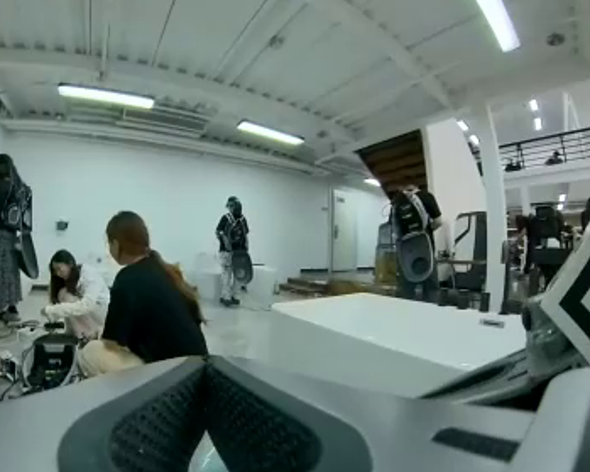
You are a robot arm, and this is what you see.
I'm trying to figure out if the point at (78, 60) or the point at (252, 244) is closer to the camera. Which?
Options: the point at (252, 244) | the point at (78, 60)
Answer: the point at (78, 60)
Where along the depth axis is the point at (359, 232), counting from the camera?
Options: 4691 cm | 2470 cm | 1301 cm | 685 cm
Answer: 685 cm
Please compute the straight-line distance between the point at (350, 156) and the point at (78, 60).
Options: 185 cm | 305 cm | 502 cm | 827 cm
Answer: 502 cm
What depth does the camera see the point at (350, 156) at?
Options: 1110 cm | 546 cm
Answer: 546 cm
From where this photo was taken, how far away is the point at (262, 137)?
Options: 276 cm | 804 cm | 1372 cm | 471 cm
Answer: 471 cm
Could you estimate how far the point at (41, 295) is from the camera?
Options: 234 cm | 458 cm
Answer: 234 cm
